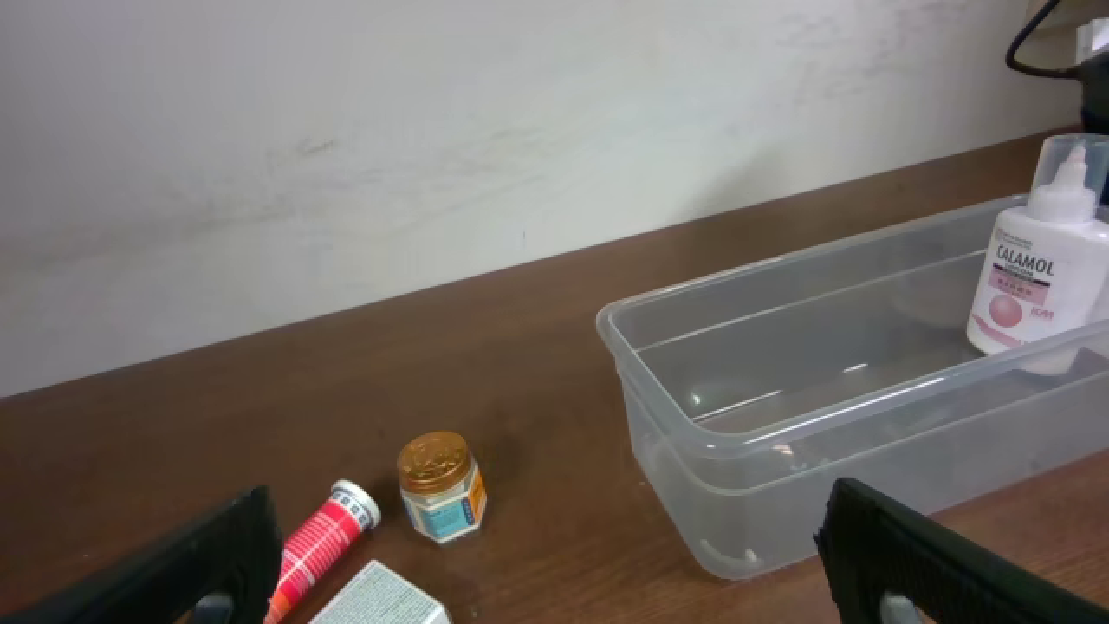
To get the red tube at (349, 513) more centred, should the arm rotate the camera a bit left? yes
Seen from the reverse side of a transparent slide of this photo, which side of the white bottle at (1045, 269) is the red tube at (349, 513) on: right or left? right
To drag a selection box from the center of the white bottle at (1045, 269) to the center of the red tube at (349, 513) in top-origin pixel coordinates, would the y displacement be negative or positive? positive
